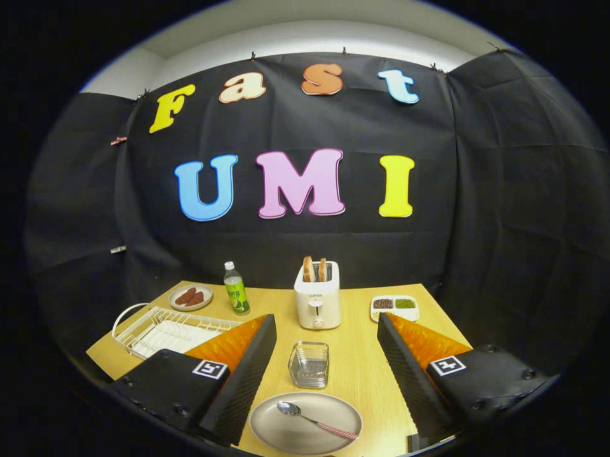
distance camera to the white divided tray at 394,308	0.57 m
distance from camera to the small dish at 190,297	0.72 m
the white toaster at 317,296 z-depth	0.50 m
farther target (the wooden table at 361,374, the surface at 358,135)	The surface at 358,135
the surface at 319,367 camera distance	0.36 m
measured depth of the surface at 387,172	0.78 m
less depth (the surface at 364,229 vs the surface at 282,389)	The surface at 282,389
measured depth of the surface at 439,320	0.46 m
